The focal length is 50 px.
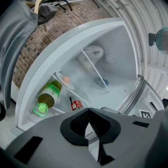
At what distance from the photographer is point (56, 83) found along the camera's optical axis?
1.142ft

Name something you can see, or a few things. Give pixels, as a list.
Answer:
- plate (71, 86)

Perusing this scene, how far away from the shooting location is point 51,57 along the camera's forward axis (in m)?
0.09

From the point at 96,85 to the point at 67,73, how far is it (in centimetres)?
35.5

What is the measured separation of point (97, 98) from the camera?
45.0cm

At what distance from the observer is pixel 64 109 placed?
55.9 cm

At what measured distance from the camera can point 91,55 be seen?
0.37 metres

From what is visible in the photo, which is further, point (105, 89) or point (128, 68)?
point (105, 89)

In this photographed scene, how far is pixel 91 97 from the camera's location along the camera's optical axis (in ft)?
1.69

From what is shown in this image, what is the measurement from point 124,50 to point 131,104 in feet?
1.16

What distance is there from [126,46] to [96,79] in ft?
1.39

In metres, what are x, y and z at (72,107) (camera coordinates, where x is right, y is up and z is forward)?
(-0.103, -0.204, 0.414)

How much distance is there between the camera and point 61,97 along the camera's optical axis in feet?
1.73

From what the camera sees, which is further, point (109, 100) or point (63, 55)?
point (109, 100)

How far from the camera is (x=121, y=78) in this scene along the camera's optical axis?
1.289 feet

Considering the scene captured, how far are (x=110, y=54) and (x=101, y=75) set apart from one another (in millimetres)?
312

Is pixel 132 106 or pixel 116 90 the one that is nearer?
pixel 132 106

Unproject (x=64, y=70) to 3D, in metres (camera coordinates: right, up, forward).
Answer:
(-0.197, 0.138, 0.484)
